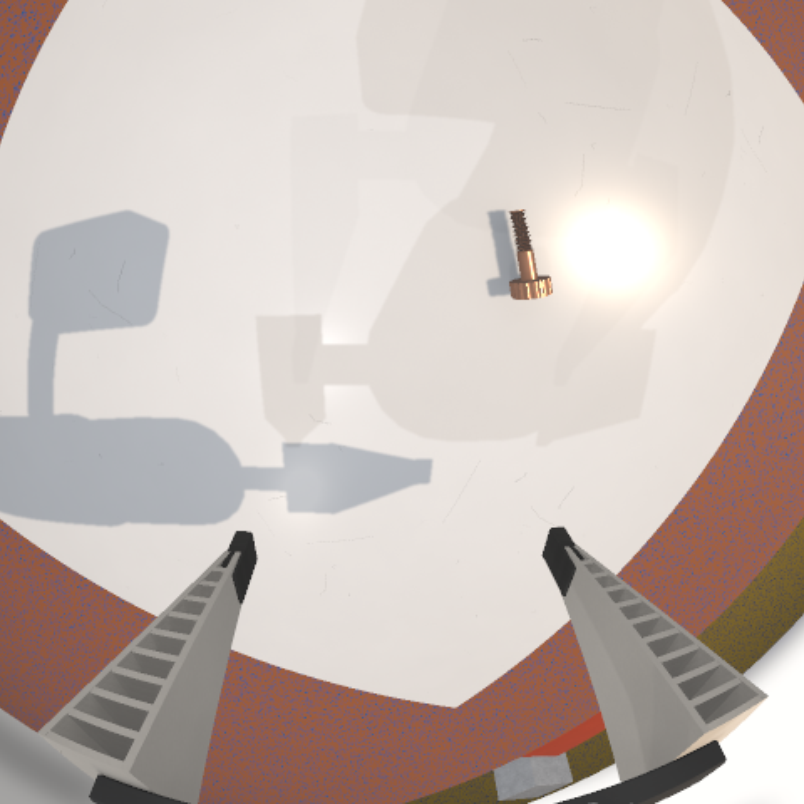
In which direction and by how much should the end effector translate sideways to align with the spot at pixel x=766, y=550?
Right: 30.2 cm.
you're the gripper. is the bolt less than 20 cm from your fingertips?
Yes.
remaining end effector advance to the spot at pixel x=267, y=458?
5.1 cm.
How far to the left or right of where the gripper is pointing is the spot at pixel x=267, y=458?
Left: 5.1 cm.
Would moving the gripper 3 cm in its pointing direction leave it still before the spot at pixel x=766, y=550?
Yes.
